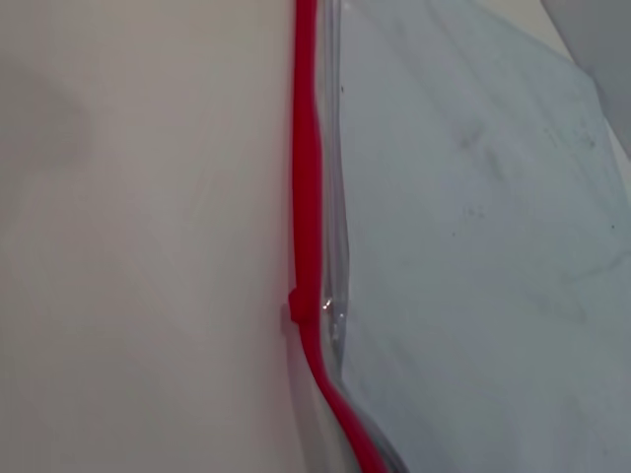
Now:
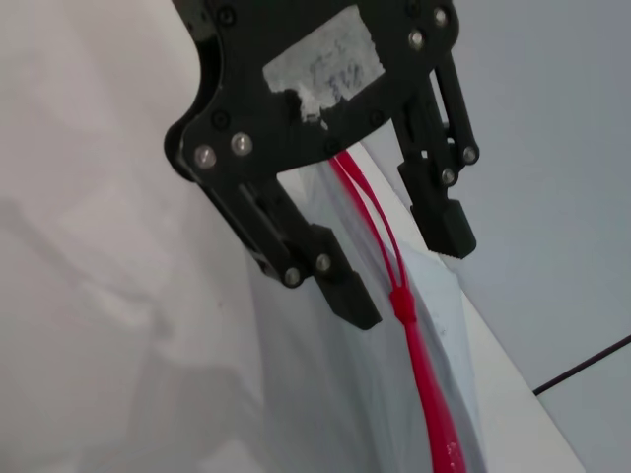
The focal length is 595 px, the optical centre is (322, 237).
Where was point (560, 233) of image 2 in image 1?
out of view
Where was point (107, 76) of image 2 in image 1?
out of view
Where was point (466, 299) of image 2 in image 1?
[608, 123]
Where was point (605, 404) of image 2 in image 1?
out of view
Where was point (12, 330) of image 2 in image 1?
[124, 27]
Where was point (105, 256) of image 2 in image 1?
out of view
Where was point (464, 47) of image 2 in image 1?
out of view
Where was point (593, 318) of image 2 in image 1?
out of view
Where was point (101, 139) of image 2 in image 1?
out of view
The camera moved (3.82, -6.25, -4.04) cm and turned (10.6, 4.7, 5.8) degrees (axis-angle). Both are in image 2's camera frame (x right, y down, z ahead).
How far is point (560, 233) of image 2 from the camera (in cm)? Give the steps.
Match in image 1: out of view, so can't triangulate
Estimated depth ≈ 40.6 cm
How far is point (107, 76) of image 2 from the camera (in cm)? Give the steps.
Match in image 1: out of view, so can't triangulate
Estimated depth ≈ 36.5 cm
